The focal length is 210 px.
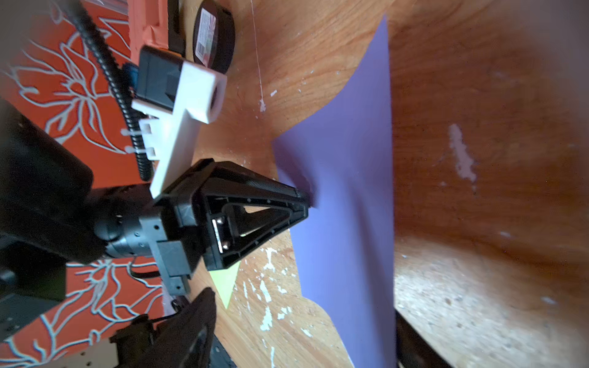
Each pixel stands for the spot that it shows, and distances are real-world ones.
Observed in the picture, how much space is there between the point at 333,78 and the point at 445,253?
0.129 metres

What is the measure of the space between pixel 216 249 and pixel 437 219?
0.465 ft

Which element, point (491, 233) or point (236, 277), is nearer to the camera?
point (491, 233)

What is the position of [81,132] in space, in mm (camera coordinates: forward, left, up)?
(585, 589, 125)

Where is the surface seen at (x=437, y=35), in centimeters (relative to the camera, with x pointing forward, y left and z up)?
(10.9, -7.9, 7.1)

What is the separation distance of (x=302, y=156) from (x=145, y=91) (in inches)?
4.76

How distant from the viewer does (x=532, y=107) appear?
0.087 m

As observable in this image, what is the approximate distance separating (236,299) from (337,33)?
320 mm

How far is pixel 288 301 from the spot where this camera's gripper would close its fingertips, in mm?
135

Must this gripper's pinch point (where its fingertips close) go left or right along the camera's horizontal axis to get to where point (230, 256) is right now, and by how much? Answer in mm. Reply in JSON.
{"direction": "left", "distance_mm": 44}

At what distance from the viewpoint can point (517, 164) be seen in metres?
0.091

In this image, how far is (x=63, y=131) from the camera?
1.842 ft

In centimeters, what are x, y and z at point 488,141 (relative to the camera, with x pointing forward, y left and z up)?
(9.7, -9.5, 1.7)

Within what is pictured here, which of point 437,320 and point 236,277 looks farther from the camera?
point 236,277

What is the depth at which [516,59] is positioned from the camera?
89 millimetres

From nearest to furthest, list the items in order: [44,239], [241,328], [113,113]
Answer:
[44,239] → [241,328] → [113,113]

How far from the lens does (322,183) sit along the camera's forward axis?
0.171m

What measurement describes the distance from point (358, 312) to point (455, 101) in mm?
141

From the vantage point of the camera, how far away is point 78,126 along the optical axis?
58.2 cm

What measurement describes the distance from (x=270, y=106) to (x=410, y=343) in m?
0.200

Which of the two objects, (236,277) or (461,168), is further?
(236,277)

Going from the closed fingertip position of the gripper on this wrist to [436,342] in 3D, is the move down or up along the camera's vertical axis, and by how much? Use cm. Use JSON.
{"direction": "down", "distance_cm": 3.6}

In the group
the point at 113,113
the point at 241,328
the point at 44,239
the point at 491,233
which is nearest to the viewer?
the point at 491,233

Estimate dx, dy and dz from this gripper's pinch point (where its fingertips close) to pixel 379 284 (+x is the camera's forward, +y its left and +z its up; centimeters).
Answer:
(4.5, -6.1, -1.5)

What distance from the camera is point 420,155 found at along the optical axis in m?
0.118

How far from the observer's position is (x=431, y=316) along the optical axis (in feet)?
0.391

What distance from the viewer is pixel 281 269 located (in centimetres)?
21.8
